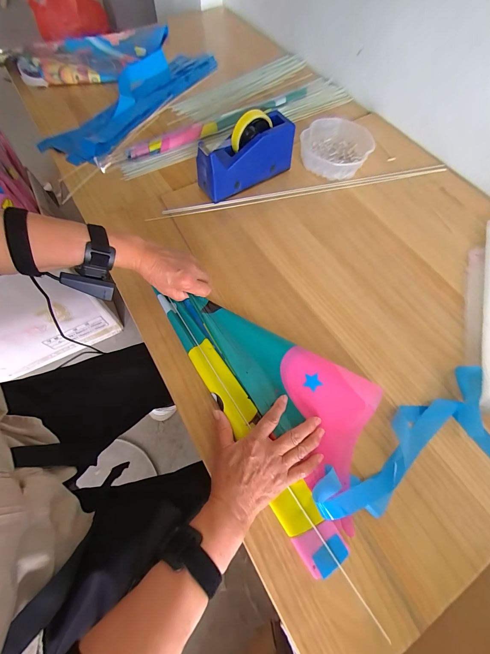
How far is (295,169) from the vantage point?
0.628 metres

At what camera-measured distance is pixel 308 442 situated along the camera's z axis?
369mm

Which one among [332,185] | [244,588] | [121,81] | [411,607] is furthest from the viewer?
[121,81]

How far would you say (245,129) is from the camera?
523mm

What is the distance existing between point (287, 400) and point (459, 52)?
1105mm

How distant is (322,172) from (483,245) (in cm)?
35.6

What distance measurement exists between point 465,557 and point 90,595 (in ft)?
1.427

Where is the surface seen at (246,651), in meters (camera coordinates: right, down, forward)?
(0.004, 0.778, 0.657)

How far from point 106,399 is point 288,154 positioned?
595mm

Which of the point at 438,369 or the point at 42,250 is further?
the point at 438,369

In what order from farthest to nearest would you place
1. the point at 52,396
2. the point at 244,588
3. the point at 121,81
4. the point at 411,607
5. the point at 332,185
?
the point at 121,81 → the point at 244,588 → the point at 332,185 → the point at 52,396 → the point at 411,607

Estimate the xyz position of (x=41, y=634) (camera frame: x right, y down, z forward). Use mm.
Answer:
(-199, 300, 267)

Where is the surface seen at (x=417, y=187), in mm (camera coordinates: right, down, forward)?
(383, -310, 608)

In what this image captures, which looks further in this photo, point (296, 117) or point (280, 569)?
point (296, 117)

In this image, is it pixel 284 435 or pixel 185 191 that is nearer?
pixel 284 435

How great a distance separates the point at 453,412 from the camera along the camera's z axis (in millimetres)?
395

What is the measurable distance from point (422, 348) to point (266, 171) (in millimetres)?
459

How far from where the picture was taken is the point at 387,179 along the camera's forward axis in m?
0.619

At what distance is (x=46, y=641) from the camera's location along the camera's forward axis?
0.267 m

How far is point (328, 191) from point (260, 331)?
386 mm

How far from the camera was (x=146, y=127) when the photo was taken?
0.713 m

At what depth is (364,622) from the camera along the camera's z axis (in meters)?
0.304

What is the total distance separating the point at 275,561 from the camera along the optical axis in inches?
12.90
